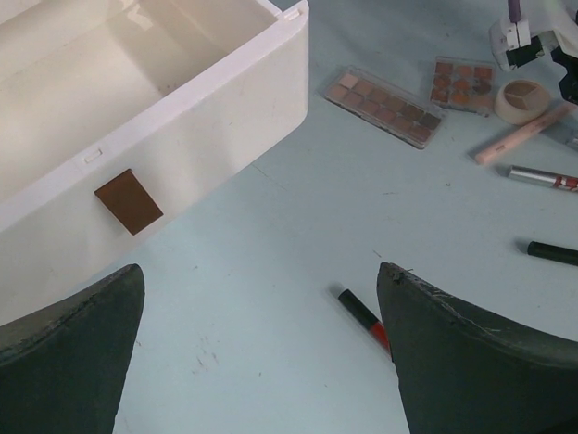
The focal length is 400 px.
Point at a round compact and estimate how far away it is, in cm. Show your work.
Pixel: (522, 101)
Endpoints: (498, 92), (545, 111)
Size in the image = √((545 - 498)² + (111 - 92)²) = 51 px
Real size ≈ 4.9 cm
Distance = focal length × real size / size in the image = 400 × 4.9 / 51 = 38.4 cm
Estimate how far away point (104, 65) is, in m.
0.291
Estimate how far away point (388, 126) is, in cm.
43.1
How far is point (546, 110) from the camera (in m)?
0.415
